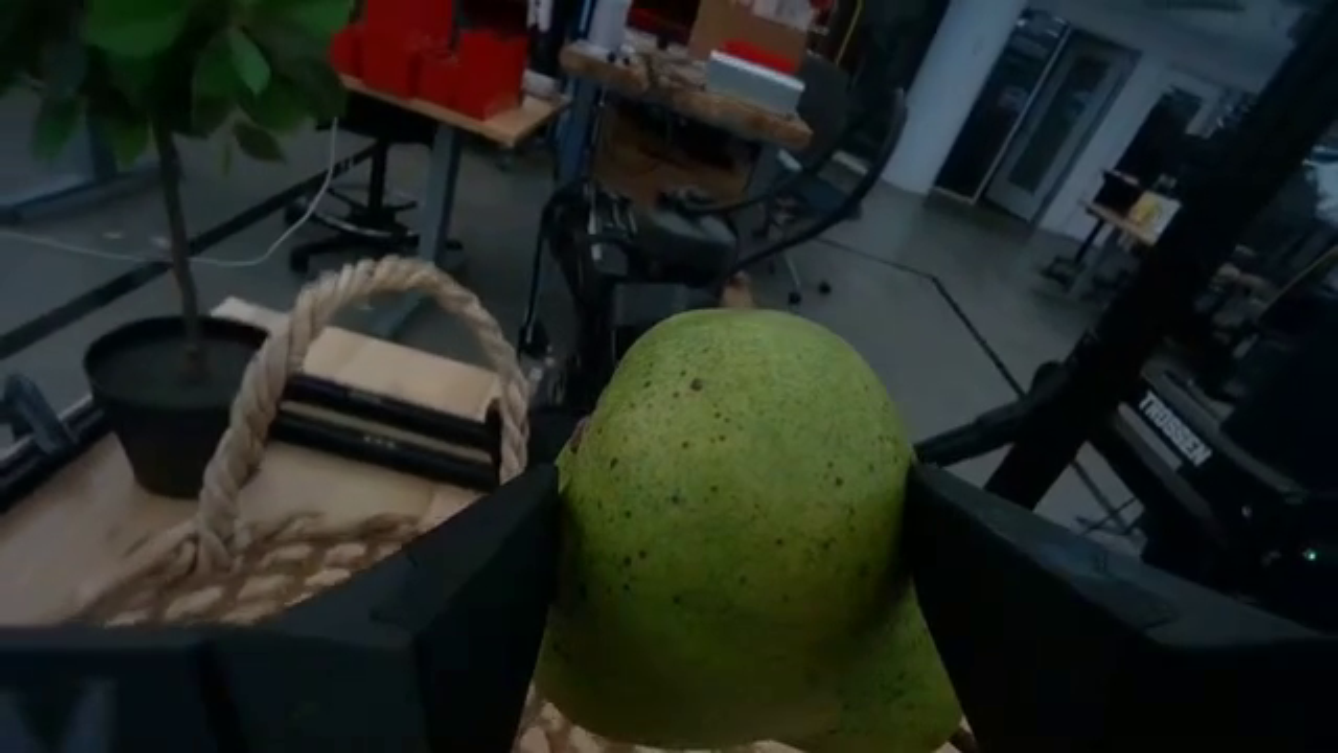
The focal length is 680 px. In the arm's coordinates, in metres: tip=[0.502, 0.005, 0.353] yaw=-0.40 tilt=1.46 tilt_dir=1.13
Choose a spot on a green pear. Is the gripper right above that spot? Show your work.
Green pear: pixel (732, 526)
Spot straight below the gripper: (735, 501)
Gap right in the picture: about -0.005 m
Gap up in the picture: about -0.015 m
Picture right, in the arm's axes = (cos(yaw), sin(yaw)) = (cos(-0.40), sin(-0.40)) = (0.921, -0.389)
Picture up, in the arm's axes = (-sin(yaw), cos(yaw)) = (0.389, 0.921)
Move = gap right * picture right + gap up * picture up = -0.005 * (0.921, -0.389) + (-0.015) * (0.389, 0.921) = (-0.010, -0.012) m
New position = tip + move = (0.502, 0.005) + (-0.010, -0.012) = (0.492, -0.007) m
Distance to move = sqrt((-0.010)^2 + (-0.012)^2) = 0.016 m
Lined up (within 0.02 m)? 0.016 < 0.02, so yes
